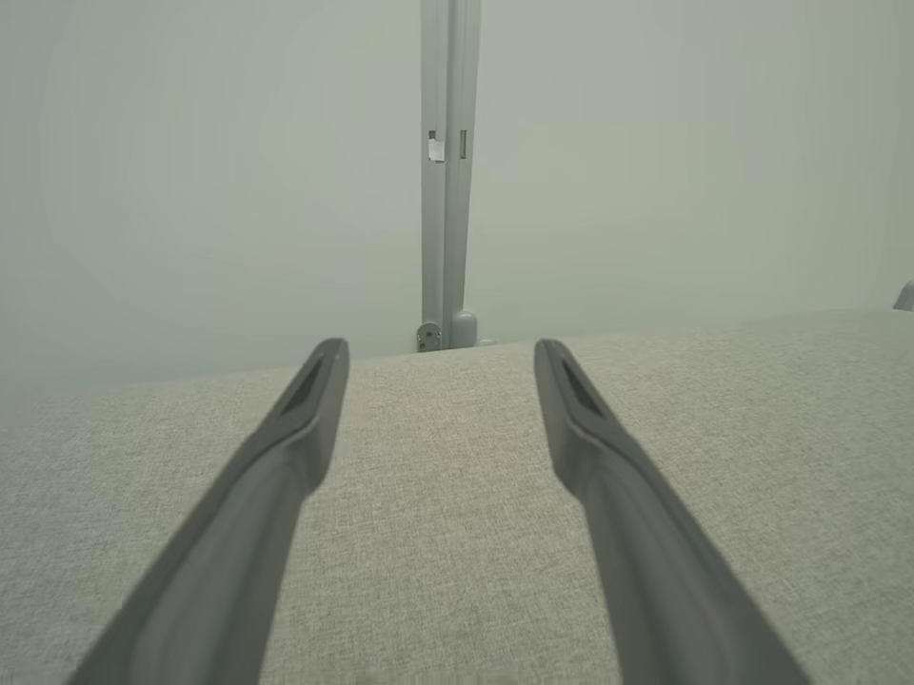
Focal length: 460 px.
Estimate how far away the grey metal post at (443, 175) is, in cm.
62.2
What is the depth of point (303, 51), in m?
0.498
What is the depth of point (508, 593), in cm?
18.7
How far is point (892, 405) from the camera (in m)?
0.304
